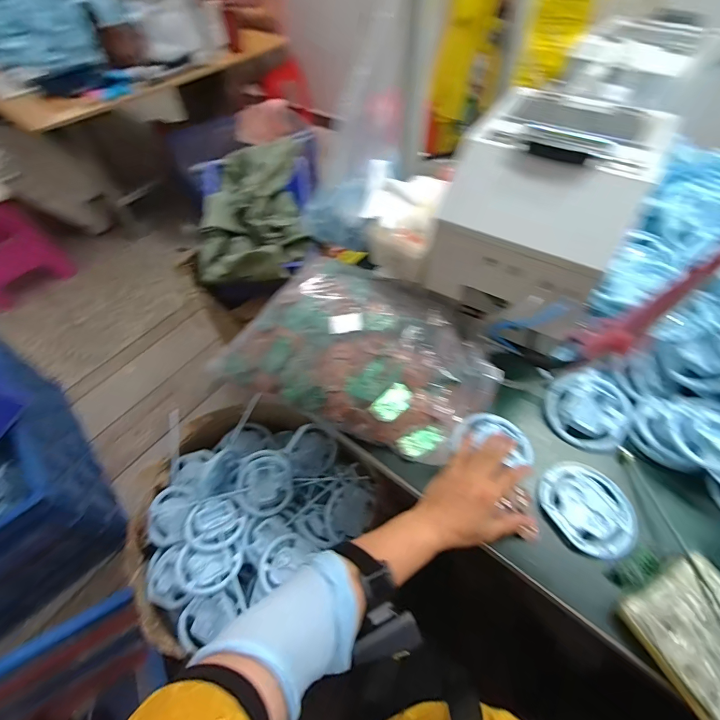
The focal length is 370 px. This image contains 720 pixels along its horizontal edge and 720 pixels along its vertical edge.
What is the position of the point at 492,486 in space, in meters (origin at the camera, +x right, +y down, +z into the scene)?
(0.157, 0.149, 0.433)

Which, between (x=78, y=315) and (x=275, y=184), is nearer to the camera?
(x=275, y=184)

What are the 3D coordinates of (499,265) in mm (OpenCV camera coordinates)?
(180, -122, 475)

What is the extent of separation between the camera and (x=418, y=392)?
0.523m

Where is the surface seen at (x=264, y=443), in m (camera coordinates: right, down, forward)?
(-0.215, 0.188, 0.831)

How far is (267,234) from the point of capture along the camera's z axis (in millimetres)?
1066

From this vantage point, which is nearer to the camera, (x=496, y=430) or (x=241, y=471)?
(x=496, y=430)

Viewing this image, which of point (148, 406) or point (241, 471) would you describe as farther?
point (148, 406)

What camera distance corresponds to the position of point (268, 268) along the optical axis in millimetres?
1022

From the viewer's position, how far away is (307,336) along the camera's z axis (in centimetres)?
53.3

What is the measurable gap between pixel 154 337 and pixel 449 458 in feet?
5.431

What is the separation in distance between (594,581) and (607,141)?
51.9cm

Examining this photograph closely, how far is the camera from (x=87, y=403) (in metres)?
1.469

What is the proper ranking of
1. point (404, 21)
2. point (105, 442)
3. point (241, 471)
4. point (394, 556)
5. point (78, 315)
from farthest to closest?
1. point (78, 315)
2. point (105, 442)
3. point (241, 471)
4. point (404, 21)
5. point (394, 556)

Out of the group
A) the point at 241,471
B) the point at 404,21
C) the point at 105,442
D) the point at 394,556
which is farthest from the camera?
the point at 105,442

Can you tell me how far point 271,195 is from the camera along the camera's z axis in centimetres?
114.3

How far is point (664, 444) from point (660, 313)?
10.90 inches

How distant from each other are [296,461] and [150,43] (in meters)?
1.876

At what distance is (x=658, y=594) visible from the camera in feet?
1.304

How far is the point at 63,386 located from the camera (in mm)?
1569

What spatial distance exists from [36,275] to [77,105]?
3.165 feet

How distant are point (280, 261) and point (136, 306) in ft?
3.860

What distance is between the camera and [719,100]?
0.900 metres
